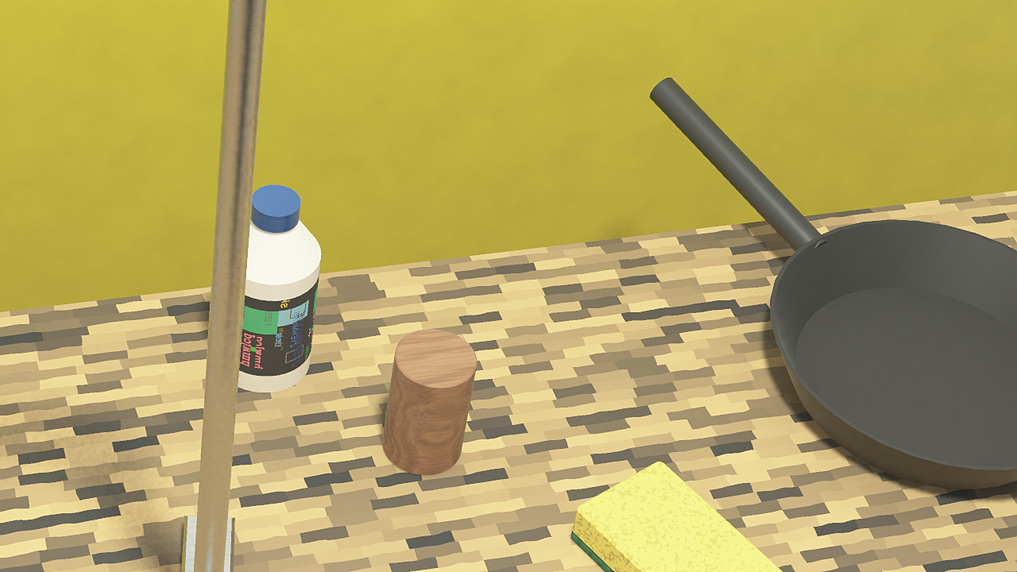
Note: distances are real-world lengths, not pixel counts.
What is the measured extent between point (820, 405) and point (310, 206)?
547 mm

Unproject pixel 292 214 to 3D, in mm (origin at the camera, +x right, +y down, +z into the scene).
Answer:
(-131, -43, 1301)

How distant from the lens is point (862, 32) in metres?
1.828

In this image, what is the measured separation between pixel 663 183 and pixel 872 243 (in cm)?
38.3

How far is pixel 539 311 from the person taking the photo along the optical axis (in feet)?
4.817

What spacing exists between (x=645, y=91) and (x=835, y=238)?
1.107ft

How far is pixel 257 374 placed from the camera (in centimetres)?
136.4

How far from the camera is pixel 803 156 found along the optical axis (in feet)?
6.271

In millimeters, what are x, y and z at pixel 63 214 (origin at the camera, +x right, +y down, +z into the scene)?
(-350, -56, 1684)

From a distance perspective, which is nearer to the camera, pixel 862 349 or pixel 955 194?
pixel 862 349

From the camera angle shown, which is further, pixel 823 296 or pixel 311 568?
pixel 823 296

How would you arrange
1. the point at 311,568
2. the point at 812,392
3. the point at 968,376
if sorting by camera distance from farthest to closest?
1. the point at 968,376
2. the point at 812,392
3. the point at 311,568

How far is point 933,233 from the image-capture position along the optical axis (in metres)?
1.526

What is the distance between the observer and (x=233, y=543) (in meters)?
1.267

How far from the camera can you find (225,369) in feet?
3.522

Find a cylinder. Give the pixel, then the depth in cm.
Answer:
(428, 401), 129.7 cm

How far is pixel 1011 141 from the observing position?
1.988 metres

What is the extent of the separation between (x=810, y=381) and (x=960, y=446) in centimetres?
10.8
